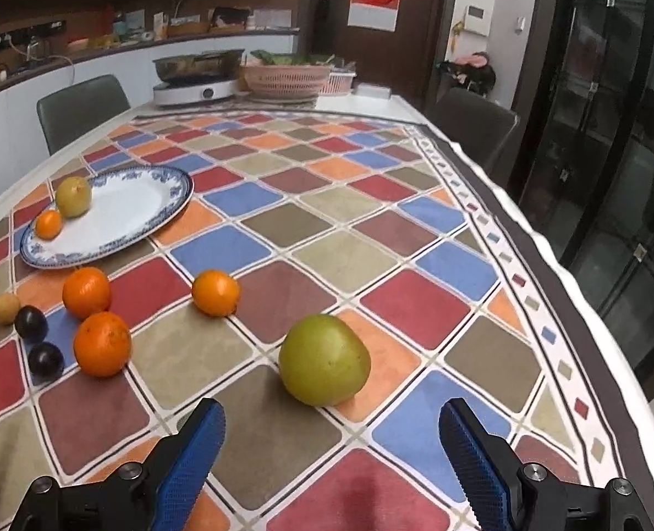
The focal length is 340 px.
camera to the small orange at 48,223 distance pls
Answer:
10.7 in
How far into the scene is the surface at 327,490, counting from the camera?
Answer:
5.4 in
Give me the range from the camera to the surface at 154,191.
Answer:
14.2 in
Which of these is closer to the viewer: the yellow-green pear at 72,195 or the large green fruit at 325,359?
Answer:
The large green fruit
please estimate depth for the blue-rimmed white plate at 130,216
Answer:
12.4 in
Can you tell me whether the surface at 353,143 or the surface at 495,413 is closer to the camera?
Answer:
The surface at 495,413
